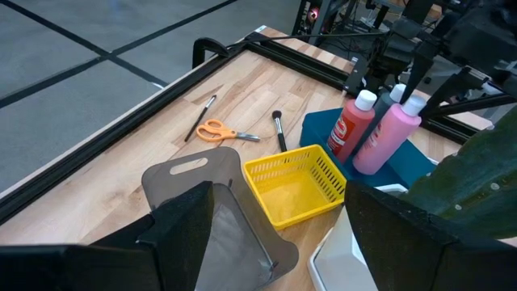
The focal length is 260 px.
After a vertical flip of this frame, where would the pink bottle near (401, 120) appear: left or right?
Answer:
Right
If a conveyor moved the white cap near (367, 98) sideways until it reached the gripper, would it carry the white cap near (367, 98) left or right in the camera image?
Answer:
Left
To hide the white cap near (367, 98), which half of the photo should you cover, the left or right?
Answer:
Right
